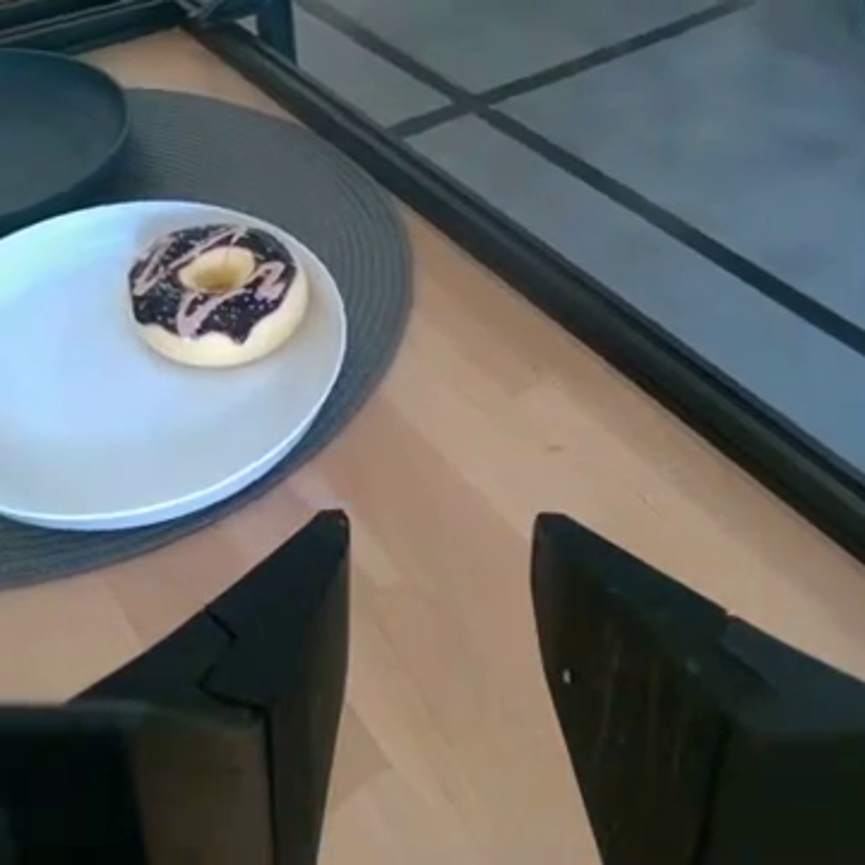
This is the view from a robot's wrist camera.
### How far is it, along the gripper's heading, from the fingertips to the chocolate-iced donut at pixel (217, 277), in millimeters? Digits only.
263

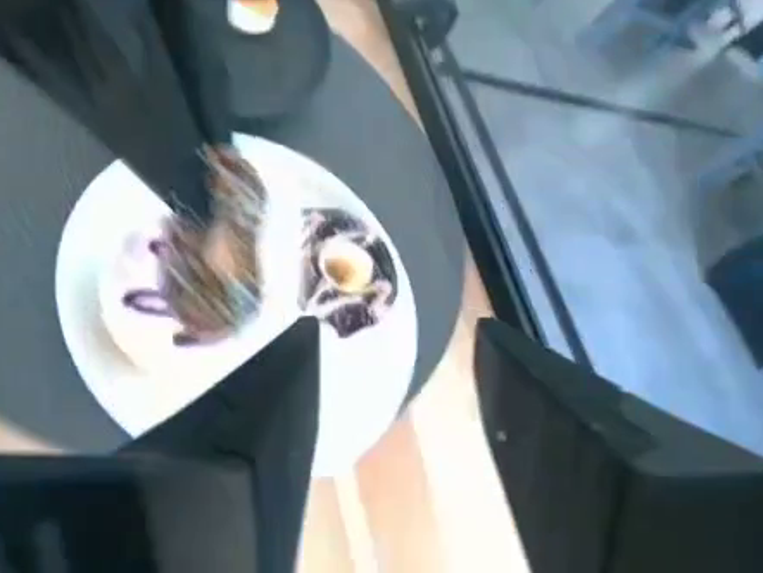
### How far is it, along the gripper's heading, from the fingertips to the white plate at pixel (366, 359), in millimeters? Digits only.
187

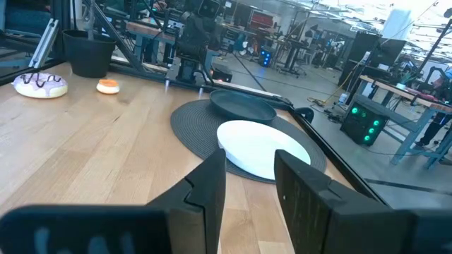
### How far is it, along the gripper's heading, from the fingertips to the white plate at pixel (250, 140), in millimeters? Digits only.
364

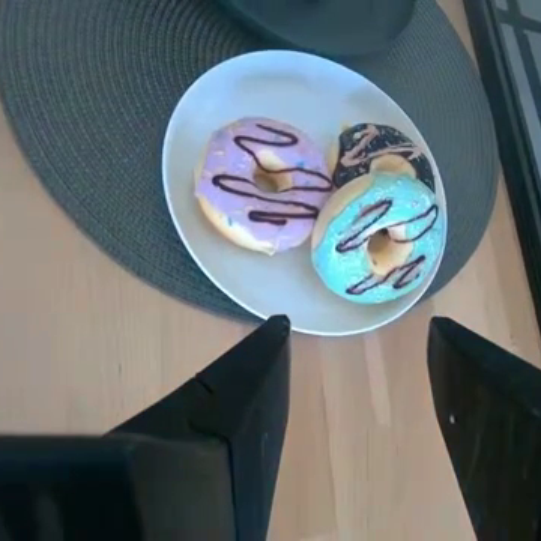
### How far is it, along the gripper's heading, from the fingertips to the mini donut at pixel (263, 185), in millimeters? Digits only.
191

